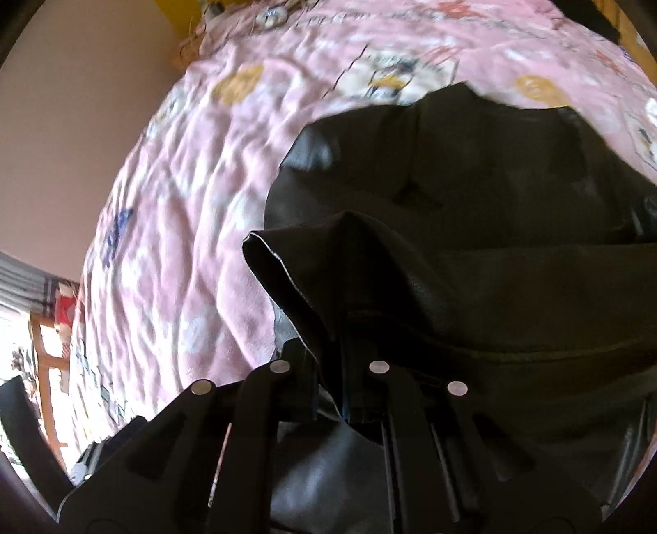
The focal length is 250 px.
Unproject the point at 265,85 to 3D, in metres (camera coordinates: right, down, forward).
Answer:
(-0.116, -0.293, 0.360)

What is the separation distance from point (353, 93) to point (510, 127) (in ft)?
0.70

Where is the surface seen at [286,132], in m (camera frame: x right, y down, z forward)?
(-0.059, -0.155, 0.296)

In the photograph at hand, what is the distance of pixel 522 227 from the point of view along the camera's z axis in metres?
0.18

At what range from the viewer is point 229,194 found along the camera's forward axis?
285 millimetres

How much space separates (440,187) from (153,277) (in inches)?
14.33

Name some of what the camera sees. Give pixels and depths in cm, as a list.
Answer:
- jacket (472, 197): 19.8 cm

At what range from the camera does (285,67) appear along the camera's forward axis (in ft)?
1.21

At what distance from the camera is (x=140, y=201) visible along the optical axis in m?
0.35

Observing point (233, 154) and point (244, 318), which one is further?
point (233, 154)

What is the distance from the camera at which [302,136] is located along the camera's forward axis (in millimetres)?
209

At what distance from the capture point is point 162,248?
29.2 cm

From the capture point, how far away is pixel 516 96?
0.24 metres

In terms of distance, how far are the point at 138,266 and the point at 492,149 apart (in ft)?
1.58

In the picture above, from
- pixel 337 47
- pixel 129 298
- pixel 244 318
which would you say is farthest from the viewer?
pixel 337 47

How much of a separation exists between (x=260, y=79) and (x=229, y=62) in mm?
192

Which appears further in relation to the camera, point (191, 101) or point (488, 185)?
point (191, 101)

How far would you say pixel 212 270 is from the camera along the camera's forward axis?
0.850 ft
